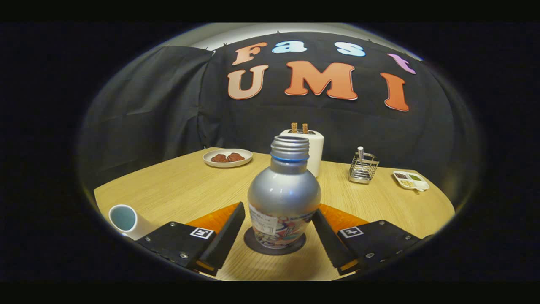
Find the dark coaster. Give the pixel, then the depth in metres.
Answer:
(274, 248), 0.148 metres

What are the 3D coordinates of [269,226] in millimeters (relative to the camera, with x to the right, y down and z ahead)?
(-4, 72, 112)

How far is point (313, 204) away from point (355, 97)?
726 millimetres

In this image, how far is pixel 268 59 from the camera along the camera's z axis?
653 mm

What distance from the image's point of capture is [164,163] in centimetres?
48.7

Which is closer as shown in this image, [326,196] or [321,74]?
[326,196]

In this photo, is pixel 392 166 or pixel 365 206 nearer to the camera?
pixel 365 206

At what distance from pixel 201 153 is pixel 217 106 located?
0.46 metres

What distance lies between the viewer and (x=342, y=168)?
20.11 inches

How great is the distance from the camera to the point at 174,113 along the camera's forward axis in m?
0.69

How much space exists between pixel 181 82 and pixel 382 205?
4.124 ft

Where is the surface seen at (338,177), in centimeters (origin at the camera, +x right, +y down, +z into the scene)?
(21.8, 7.8, 43.3)

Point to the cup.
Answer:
(126,220)

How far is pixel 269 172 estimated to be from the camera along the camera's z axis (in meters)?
0.12

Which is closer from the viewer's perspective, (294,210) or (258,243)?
(294,210)

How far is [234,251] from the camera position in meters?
0.15

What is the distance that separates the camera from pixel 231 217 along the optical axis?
0.365 ft

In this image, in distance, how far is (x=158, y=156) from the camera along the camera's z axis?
2.102 ft

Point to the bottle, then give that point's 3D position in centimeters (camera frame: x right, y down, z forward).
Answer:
(283, 198), at (0.7, 3.6, 10.1)

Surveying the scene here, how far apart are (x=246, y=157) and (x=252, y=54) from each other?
31.45 inches
